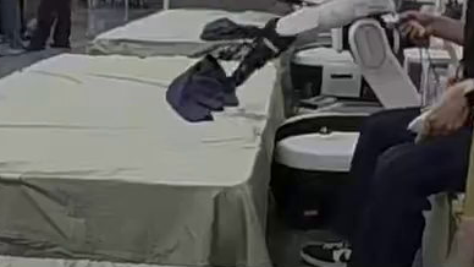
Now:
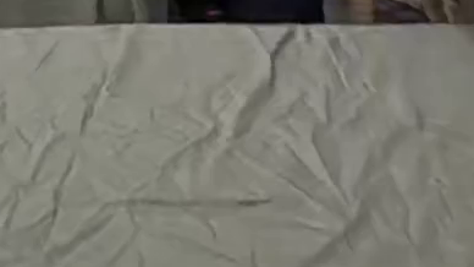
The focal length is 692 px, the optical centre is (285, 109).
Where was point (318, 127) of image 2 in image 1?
out of view
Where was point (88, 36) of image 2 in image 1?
out of view
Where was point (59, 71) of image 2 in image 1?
out of view
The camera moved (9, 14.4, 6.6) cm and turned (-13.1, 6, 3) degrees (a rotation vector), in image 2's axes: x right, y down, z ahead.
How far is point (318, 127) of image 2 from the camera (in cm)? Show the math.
In image 1: out of view, so can't triangulate
Estimated depth ≈ 78.4 cm
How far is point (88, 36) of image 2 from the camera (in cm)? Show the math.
In image 1: out of view, so can't triangulate
Estimated depth ≈ 102.9 cm
